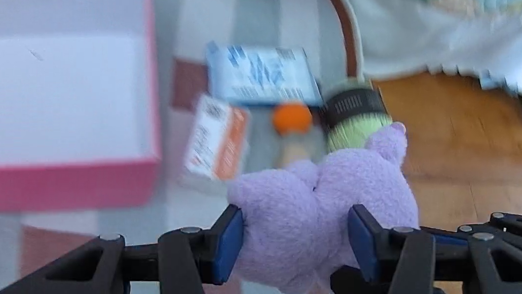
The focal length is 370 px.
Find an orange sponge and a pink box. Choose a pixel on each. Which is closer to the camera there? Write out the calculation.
Orange sponge: pixel (293, 116), depth ≈ 39.2 cm
Pink box: pixel (27, 94), depth ≈ 30.0 cm
Comparison: 30.0 < 39.2
Closer to the camera: pink box
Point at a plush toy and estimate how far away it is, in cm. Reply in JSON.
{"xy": [296, 207], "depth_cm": 14.3}
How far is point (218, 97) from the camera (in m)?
0.391
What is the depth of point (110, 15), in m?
0.347
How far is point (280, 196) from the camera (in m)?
0.143
